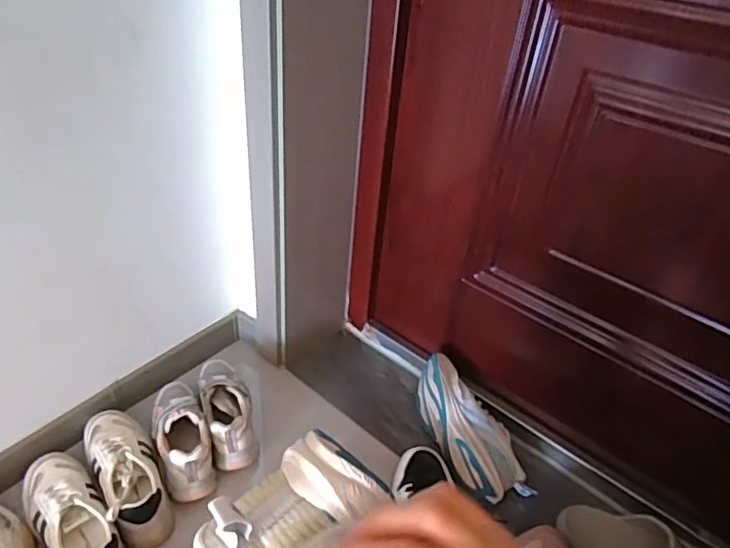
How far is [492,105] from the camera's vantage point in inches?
32.36

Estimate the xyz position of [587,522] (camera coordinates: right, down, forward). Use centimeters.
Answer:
(33.3, 37.3, 86.1)

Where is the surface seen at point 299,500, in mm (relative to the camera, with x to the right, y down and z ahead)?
(-33, 114, 279)

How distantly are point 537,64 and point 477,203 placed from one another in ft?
0.753

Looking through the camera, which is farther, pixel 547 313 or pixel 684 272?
pixel 547 313

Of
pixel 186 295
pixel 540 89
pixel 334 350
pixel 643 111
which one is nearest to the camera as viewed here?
pixel 643 111

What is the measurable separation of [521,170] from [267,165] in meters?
0.380

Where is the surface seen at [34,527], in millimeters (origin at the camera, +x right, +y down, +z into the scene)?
(-467, 358, 758)

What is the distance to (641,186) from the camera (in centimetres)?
74.2

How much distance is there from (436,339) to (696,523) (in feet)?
1.597

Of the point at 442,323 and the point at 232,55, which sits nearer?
the point at 232,55

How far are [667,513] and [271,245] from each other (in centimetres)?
75.0

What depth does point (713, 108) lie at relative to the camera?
665 mm

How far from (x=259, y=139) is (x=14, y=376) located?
52.4cm

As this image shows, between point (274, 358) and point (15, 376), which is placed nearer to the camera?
point (15, 376)

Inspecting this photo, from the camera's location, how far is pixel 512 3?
74.5 centimetres

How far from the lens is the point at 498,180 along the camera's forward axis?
0.869 m

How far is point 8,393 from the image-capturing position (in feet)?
2.701

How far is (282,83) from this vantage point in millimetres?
774

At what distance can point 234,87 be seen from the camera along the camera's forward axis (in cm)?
85.6

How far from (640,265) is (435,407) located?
405 millimetres

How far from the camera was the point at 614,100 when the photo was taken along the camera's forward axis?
715 mm

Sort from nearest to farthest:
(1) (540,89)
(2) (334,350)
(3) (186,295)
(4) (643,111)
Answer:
(4) (643,111), (1) (540,89), (3) (186,295), (2) (334,350)
